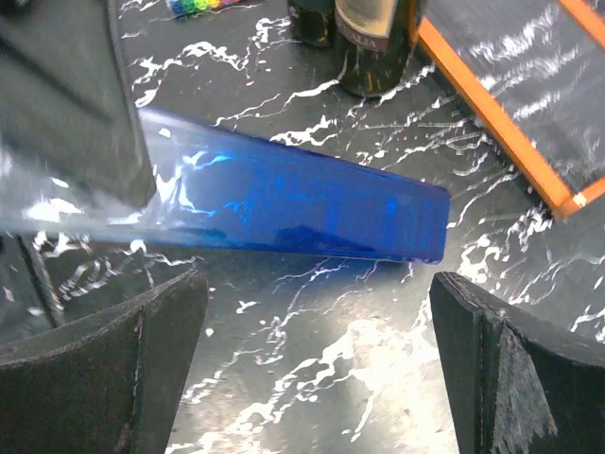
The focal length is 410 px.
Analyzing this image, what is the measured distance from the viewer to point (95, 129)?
0.155 m

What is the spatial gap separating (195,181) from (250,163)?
3.0 centimetres

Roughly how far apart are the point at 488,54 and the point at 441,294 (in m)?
0.382

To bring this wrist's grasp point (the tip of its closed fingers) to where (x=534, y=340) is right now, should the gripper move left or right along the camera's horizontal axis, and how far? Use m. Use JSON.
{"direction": "right", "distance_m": 0.039}

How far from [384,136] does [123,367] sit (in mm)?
340

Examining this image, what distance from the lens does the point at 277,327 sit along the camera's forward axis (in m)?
0.337

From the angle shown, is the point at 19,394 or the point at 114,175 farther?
the point at 114,175

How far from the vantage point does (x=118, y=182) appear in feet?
0.543

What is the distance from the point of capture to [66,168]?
0.158 m

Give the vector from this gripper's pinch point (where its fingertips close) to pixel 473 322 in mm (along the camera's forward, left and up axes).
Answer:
(-48, -37, -5)

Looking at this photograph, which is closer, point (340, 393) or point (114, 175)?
point (114, 175)

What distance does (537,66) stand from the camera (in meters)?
0.411

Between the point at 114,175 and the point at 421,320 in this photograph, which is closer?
the point at 114,175

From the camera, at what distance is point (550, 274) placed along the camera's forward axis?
1.122 ft

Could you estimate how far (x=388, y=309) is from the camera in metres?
0.338

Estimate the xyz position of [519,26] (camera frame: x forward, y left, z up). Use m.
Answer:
(0.428, -0.238, 0.220)

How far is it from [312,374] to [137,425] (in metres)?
0.239

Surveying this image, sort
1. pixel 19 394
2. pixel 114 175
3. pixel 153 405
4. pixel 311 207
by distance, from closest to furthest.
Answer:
pixel 19 394 → pixel 153 405 → pixel 114 175 → pixel 311 207

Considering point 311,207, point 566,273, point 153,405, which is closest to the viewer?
point 153,405

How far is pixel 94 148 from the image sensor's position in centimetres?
15.5

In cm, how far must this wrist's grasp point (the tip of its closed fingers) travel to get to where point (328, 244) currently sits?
9.2

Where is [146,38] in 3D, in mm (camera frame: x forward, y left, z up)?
(432, 158, 192)

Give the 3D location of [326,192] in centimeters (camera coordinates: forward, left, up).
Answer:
(23.6, -1.4, 2.0)

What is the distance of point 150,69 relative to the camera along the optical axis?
420 millimetres

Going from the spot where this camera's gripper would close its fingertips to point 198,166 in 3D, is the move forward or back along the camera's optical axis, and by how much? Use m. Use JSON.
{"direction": "forward", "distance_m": 0.046}

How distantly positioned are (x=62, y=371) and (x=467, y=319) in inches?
3.59

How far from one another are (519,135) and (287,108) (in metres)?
0.219
